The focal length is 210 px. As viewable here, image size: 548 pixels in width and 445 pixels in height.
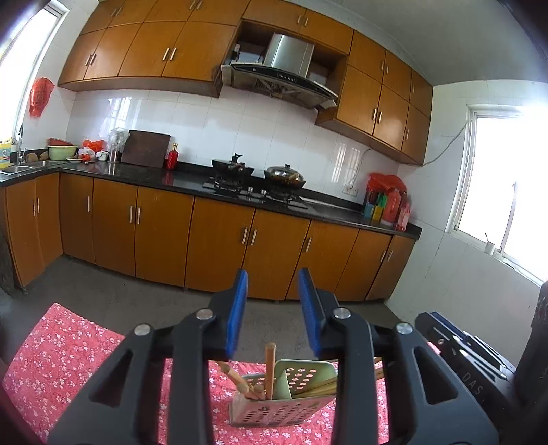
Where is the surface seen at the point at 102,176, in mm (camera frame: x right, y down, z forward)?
(-1097, -305, 999)

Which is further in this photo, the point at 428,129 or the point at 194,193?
the point at 428,129

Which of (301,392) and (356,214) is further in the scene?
(356,214)

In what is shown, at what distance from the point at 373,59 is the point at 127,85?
2.121 meters

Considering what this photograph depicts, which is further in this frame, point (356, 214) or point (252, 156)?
point (356, 214)

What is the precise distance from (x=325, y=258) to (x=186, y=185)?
3.548 ft

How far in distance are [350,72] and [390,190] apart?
44.46 inches

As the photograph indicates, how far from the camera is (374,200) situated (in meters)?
1.925

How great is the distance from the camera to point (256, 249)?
4.473 feet

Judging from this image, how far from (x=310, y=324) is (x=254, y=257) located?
1.321 meters

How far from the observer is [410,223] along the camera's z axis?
5.832ft

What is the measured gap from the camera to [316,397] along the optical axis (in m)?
0.189

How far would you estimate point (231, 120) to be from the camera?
62.43 inches

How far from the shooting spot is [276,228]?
4.409 ft

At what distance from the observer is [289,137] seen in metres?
1.727

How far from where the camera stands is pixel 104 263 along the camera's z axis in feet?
3.842

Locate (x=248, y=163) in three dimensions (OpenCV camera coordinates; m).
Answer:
(-0.211, -0.508, 1.725)

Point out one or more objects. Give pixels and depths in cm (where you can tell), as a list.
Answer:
- red floral tablecloth (68,359)
- pale green perforated utensil holder (291,404): 18.7 cm
